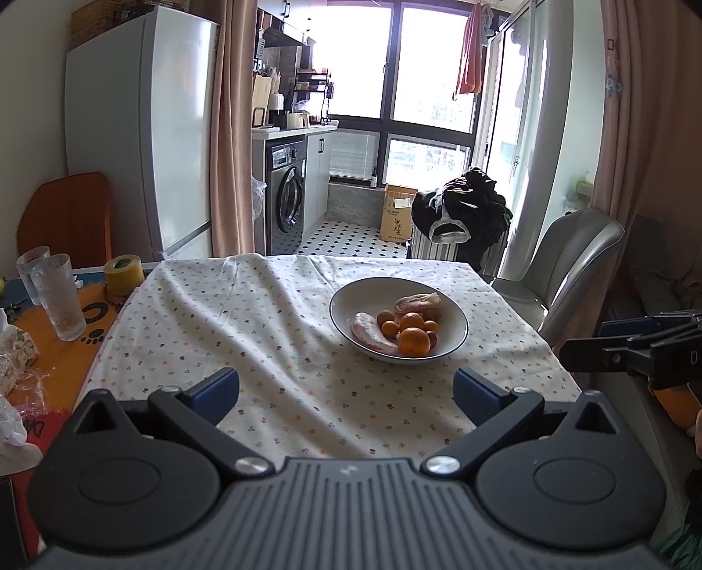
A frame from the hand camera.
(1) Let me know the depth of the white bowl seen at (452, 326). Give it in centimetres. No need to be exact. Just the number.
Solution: 47
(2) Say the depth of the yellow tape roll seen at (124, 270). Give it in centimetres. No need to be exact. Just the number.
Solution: 49
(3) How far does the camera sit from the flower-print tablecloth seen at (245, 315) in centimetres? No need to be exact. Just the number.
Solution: 49
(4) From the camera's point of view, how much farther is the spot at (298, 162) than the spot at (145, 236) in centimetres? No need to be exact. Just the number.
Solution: 108
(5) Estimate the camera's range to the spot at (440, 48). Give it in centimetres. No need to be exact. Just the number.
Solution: 213
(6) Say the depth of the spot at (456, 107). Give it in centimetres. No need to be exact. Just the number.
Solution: 238
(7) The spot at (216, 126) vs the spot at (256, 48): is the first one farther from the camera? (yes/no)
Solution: no
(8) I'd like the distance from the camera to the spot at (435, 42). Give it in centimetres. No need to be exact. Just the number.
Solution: 211
